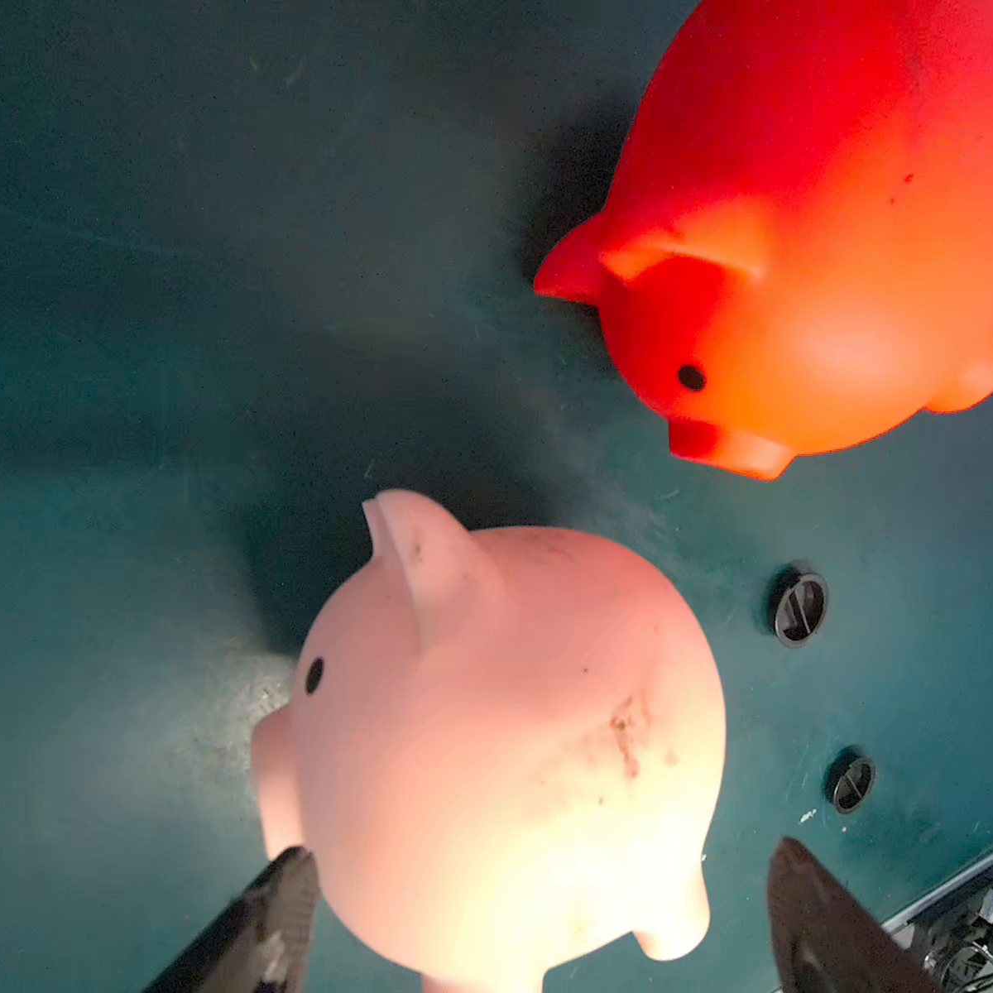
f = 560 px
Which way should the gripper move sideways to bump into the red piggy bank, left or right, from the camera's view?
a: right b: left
a
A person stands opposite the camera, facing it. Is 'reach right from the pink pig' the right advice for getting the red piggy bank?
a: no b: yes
a
